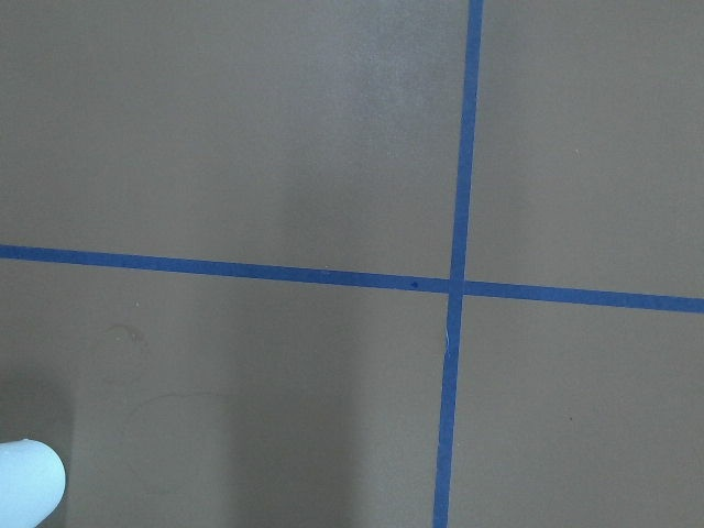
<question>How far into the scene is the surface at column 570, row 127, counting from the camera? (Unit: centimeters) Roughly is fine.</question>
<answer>37 cm from the camera.</answer>
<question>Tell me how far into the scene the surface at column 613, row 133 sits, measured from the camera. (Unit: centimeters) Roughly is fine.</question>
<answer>I'd estimate 36 cm.</answer>
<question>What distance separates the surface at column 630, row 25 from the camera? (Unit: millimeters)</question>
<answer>Around 369 mm.</answer>
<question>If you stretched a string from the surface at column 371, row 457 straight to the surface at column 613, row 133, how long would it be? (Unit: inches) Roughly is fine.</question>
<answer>I get 11 in.</answer>
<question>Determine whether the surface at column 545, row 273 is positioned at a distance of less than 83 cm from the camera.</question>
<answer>yep</answer>
